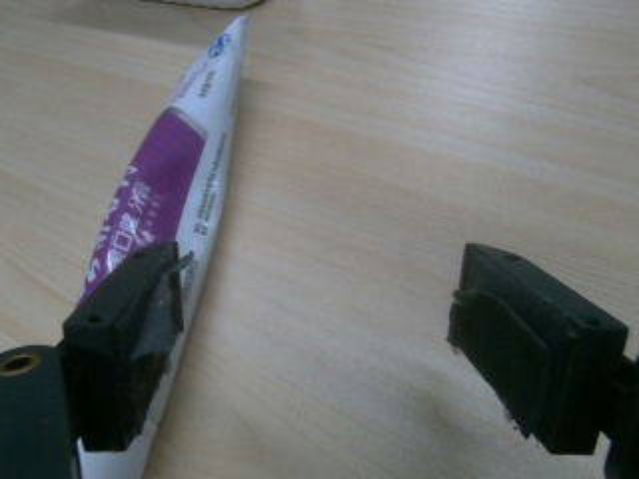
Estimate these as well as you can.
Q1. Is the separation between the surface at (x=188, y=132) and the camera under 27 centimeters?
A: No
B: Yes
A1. B: Yes

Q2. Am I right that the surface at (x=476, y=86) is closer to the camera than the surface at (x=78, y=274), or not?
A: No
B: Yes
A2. A: No

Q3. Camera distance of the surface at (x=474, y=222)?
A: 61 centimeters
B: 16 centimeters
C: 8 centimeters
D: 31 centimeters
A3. B: 16 centimeters

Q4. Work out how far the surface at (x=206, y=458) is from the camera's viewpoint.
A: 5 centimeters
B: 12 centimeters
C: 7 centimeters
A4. B: 12 centimeters

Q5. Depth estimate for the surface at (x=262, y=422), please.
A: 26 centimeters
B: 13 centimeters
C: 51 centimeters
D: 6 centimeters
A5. B: 13 centimeters

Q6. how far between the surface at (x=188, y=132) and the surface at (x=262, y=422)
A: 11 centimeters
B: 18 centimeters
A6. A: 11 centimeters

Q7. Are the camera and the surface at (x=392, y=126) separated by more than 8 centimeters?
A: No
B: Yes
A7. B: Yes

